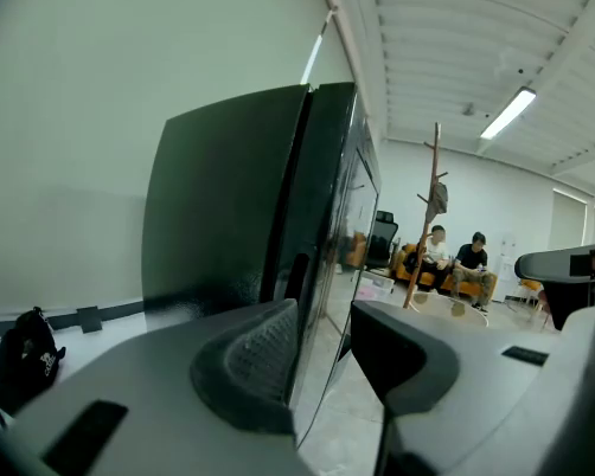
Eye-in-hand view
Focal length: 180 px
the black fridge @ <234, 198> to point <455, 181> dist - 393 centimetres
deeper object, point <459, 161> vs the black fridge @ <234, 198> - point <459, 161>
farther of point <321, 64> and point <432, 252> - point <432, 252>
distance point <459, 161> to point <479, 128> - 80 centimetres
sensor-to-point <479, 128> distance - 169 centimetres
